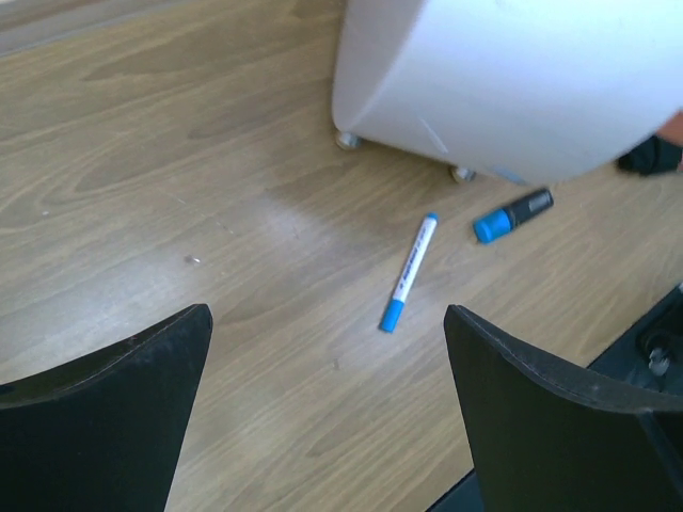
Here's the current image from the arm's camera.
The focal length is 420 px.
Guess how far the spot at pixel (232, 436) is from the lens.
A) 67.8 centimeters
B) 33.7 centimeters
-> B
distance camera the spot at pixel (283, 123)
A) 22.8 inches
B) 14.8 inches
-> B
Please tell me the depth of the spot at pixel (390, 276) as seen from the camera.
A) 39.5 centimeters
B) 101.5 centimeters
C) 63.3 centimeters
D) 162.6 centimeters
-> A
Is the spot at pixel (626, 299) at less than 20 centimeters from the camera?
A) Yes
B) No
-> B
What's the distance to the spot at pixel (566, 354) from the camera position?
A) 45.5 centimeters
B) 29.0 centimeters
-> A
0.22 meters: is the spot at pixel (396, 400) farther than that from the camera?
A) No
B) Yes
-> B
